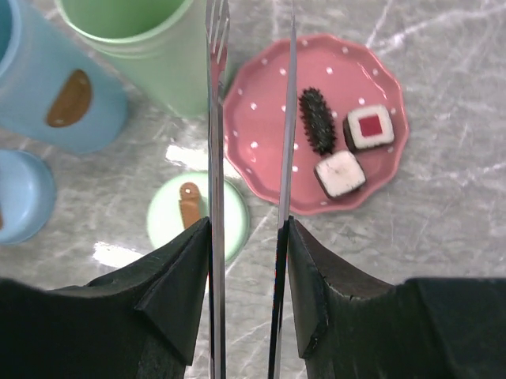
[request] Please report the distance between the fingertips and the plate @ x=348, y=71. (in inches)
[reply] ~10.5 inches
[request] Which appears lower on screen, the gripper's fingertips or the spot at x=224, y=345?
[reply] the spot at x=224, y=345
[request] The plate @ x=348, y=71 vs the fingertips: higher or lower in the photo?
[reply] higher
